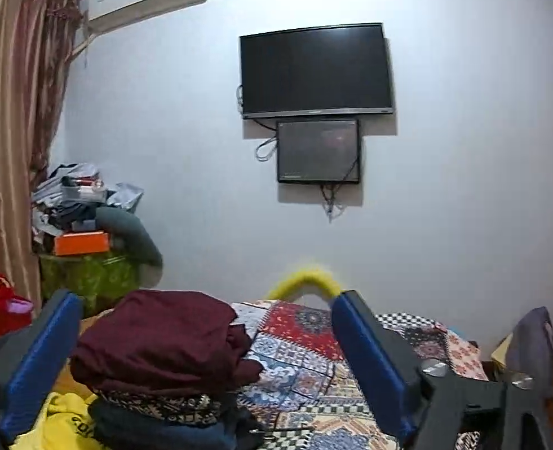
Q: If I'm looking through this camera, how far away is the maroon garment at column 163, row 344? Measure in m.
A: 0.46
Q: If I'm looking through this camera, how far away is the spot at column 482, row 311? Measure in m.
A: 1.46
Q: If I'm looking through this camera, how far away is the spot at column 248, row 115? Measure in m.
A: 1.59
